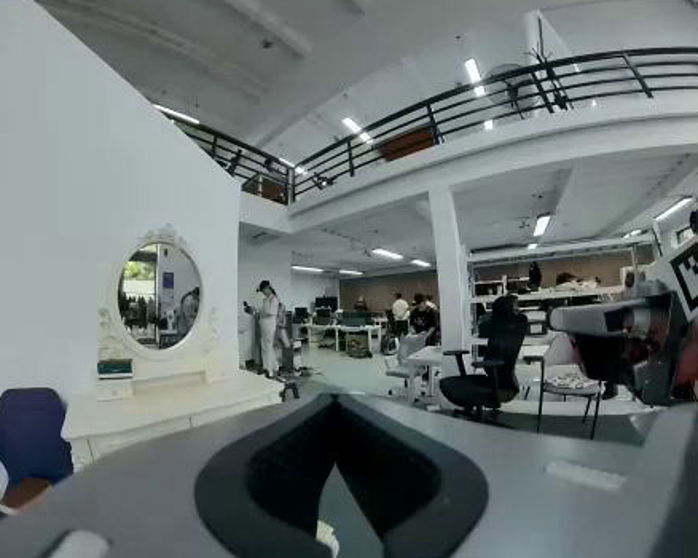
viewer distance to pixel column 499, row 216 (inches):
134.5
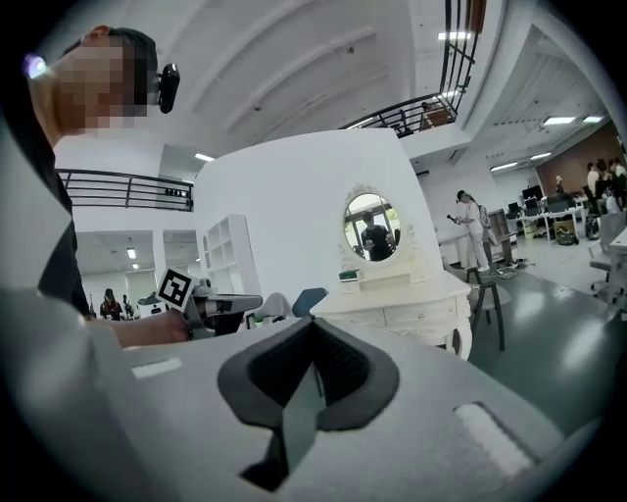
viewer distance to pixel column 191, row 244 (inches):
139.4
